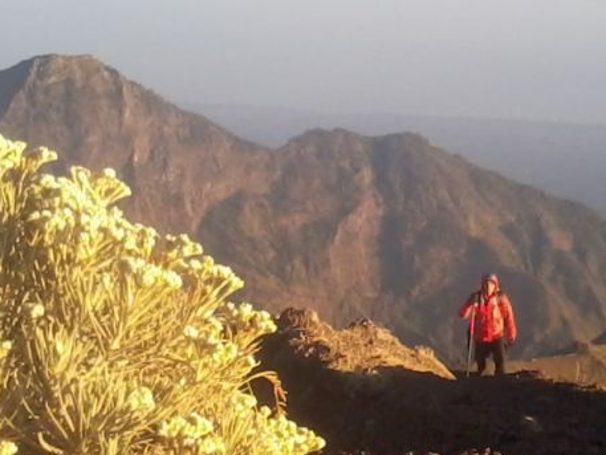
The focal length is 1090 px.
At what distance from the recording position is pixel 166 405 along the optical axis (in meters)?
3.26

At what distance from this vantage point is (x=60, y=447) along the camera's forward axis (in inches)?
121

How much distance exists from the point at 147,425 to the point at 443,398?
658cm

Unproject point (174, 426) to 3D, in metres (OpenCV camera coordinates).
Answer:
(-0.36, 0.55, 3.03)

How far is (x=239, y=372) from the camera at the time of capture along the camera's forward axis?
3611 millimetres

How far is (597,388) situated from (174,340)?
26.3 feet

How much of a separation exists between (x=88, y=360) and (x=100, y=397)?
1.11 feet

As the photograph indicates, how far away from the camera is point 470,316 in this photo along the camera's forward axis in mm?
13186

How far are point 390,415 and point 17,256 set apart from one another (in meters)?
4.80

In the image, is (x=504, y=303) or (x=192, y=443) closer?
(x=192, y=443)

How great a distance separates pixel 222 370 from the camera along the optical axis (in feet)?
11.8

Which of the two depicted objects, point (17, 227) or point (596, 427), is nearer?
point (17, 227)

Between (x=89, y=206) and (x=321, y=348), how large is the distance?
22.7 feet

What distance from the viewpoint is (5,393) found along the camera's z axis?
3139mm

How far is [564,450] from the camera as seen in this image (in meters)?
7.09

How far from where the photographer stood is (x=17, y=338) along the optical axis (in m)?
3.50

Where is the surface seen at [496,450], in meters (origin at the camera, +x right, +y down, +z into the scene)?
(1.26, 1.45, 6.94)

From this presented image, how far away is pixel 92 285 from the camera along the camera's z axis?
3.54m

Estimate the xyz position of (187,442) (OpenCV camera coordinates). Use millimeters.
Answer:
(-321, 600, 3035)

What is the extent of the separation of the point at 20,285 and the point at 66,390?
826 millimetres

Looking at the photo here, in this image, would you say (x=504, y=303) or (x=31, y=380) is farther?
(x=504, y=303)

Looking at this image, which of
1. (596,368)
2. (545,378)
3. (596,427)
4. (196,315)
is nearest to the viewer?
(196,315)

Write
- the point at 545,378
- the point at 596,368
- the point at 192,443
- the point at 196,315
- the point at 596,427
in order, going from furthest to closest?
the point at 596,368 → the point at 545,378 → the point at 596,427 → the point at 196,315 → the point at 192,443
